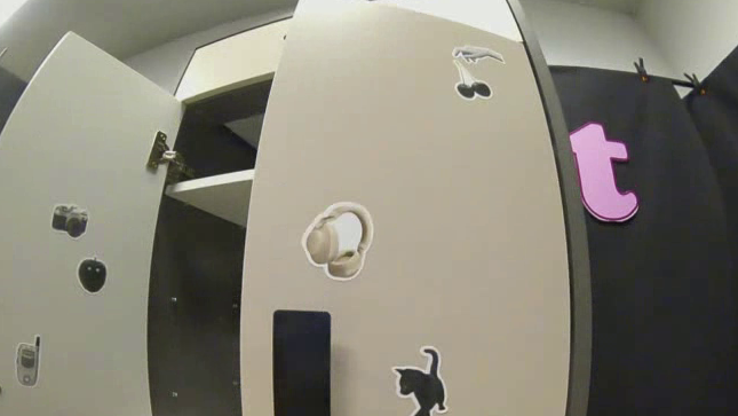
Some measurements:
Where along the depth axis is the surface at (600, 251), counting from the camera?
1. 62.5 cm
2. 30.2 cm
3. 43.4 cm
1
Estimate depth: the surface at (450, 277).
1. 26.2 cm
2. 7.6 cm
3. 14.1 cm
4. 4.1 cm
1
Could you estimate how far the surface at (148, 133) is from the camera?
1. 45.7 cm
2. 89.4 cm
1
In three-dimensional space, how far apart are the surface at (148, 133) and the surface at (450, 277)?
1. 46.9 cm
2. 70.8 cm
1
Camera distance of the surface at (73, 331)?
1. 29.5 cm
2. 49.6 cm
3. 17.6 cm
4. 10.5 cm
1
